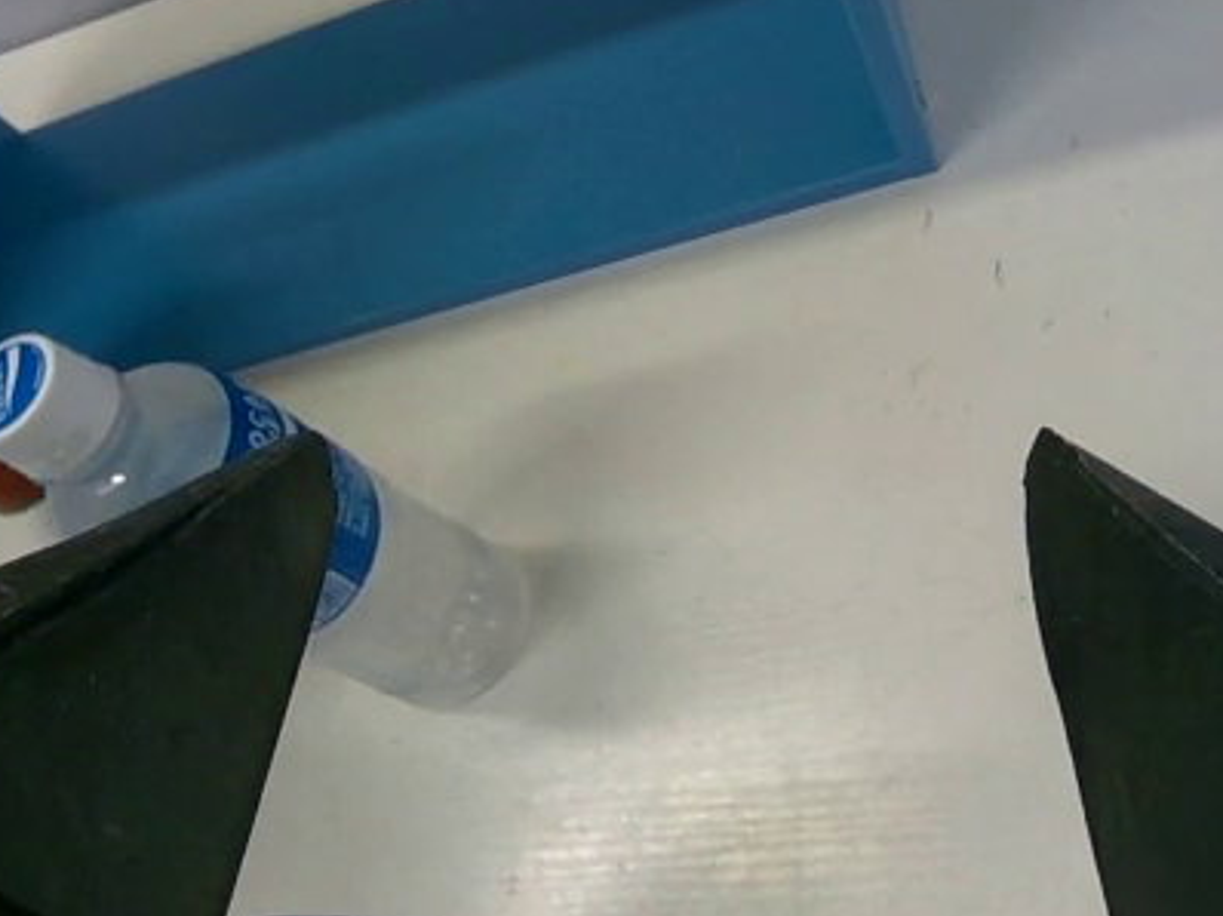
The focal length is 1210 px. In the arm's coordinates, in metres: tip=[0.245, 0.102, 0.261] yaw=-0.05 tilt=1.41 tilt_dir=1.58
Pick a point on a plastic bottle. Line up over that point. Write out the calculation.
Plastic bottle: pixel (422, 616)
Where the gripper would land: (1007, 787)
Offset right in the picture ≈ -0.169 m
Offset up in the picture ≈ 0.051 m
Picture right, in the arm's axes = (cos(yaw), sin(yaw)) = (cos(-0.05), sin(-0.05)) = (0.999, -0.050)
Picture up, in the arm's axes = (-sin(yaw), cos(yaw)) = (0.050, 0.999)
Move = offset right × picture right + offset up × picture up = -0.169 × (0.999, -0.050) + 0.051 × (0.050, 0.999) = (-0.166, 0.059) m
Goal = tip + move = (0.245, 0.102) + (-0.166, 0.059) = (0.079, 0.161) m
Distance to move = √((-0.166)² + 0.059²) = 0.176 m
Lined up before moving (within 0.02 m)? 0.176 ≥ 0.02, so no
